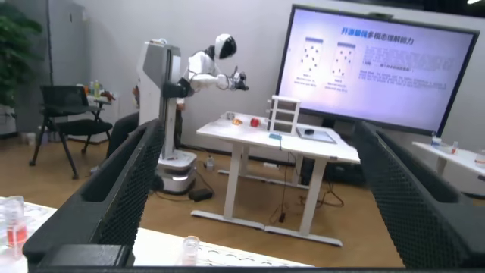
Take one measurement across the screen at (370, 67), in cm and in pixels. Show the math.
Actual size ≈ 192.2 cm
Edges: (283, 53), (459, 83)
Size in pixels = √((459 - 283)² + (83 - 53)²) = 179 px
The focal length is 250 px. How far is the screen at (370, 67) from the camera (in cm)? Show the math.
Distance from the camera = focal length × actual size / size in pixels = 250 × 192.2 / 179 = 268.4 cm
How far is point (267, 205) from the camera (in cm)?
231.0
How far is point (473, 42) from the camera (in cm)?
250.8
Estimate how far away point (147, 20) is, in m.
3.236
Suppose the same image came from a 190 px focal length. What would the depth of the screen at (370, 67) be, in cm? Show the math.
Distance from the camera = focal length × actual size / size in pixels = 190 × 192.2 / 179 = 204.0 cm
